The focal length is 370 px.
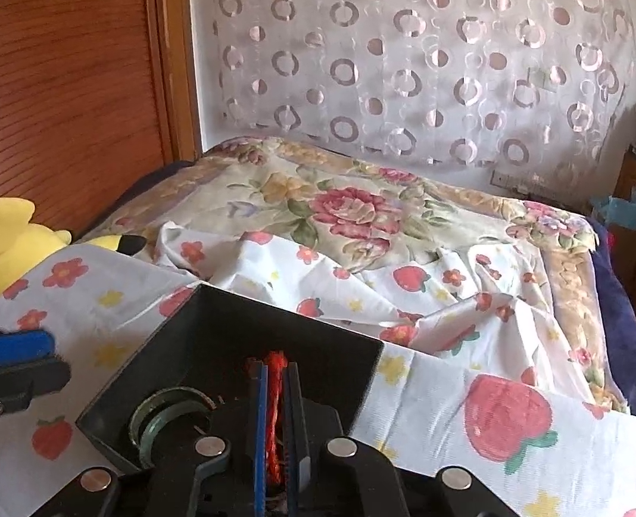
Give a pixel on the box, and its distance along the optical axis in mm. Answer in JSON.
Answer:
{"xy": [216, 311], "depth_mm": 236}

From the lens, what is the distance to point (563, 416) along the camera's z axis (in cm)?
21.8

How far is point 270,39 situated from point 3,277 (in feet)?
5.85

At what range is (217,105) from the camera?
2038 millimetres

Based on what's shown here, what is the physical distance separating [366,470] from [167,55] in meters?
1.30

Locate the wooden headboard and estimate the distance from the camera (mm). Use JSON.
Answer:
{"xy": [37, 61], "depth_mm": 595}

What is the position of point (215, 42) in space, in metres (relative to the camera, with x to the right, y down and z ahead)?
(-0.548, -1.267, 1.807)

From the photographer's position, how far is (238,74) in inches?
74.66

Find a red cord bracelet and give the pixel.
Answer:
[274,410]

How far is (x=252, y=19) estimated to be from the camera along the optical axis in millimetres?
1681

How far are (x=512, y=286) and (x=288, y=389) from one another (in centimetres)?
82.2

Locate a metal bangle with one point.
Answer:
(168, 413)

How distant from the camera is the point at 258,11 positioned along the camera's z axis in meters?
1.65

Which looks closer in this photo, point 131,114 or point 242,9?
point 131,114

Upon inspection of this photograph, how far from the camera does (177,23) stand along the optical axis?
5.278 feet

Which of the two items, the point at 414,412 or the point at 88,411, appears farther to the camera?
the point at 414,412

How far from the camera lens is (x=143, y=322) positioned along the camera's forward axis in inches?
11.11

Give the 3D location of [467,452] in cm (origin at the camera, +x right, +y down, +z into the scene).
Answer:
(10.2, 12.4, 20.2)

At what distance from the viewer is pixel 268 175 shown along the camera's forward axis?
110.7 centimetres

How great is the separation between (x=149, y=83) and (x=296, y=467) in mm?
1250
